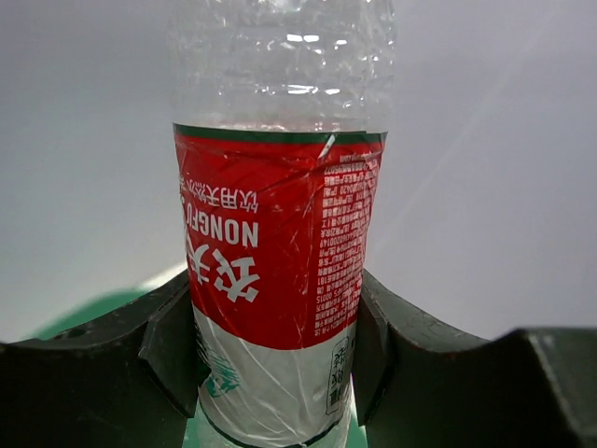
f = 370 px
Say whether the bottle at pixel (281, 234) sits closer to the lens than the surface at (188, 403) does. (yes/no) Yes.
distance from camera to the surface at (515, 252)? 24.0 inches.
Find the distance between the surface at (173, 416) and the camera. 3.9 inches.
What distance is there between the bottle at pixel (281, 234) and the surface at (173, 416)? 2.4 inches.
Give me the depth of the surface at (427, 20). 22.4 inches.
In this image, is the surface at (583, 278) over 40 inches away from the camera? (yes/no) No.
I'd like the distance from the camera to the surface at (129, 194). 16.3 inches.
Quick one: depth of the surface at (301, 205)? 3.1 inches.
